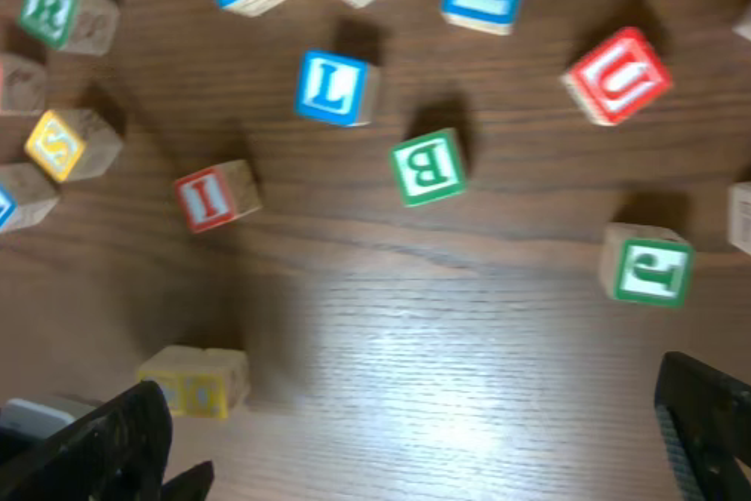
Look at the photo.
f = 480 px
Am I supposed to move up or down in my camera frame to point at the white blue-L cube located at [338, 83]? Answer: Move up in the image.
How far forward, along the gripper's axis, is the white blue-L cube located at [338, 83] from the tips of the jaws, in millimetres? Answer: About 162 mm.
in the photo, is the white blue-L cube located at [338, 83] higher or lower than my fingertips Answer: In the photo, the white blue-L cube located at [338, 83] appears higher than the fingertips.
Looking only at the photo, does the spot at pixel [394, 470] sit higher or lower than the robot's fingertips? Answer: In the photo, the spot at pixel [394, 470] appears lower than the robot's fingertips.
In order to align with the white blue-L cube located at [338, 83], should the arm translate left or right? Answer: I'd say left.
